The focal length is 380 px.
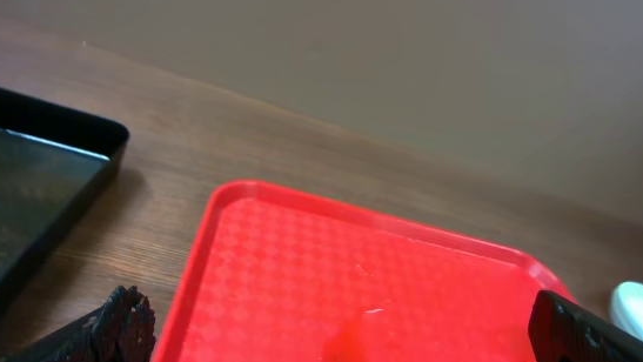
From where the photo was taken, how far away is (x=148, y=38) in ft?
1.796

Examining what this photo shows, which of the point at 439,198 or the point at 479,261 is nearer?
the point at 479,261

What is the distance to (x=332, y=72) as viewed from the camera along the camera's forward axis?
22.61 inches

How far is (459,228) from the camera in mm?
488

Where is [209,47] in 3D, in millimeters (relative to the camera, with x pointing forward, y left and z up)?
(554, 160, 192)

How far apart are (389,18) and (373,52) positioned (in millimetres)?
52

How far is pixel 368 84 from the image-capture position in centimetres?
58.5

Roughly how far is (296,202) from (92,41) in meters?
0.399

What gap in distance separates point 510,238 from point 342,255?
0.286 m

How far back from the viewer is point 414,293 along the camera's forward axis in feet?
1.170

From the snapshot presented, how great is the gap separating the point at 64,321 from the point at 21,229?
84mm

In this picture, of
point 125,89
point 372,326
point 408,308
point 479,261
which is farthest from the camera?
point 125,89

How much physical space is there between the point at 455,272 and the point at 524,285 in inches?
3.80

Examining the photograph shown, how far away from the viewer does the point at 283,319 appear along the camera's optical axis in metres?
0.286

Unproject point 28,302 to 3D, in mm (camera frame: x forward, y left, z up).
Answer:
(238, 176, -73)

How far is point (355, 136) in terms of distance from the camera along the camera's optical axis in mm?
610

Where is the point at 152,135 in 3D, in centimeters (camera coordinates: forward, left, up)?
(42.6, 18.5, 5.0)

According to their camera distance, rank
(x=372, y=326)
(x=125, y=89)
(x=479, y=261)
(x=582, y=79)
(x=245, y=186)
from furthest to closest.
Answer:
(x=582, y=79) > (x=125, y=89) > (x=479, y=261) > (x=245, y=186) > (x=372, y=326)

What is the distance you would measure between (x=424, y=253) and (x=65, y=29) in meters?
0.564

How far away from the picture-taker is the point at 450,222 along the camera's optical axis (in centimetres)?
49.3

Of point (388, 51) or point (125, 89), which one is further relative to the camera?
point (388, 51)

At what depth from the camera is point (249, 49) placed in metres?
0.556

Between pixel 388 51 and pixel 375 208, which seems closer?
pixel 375 208
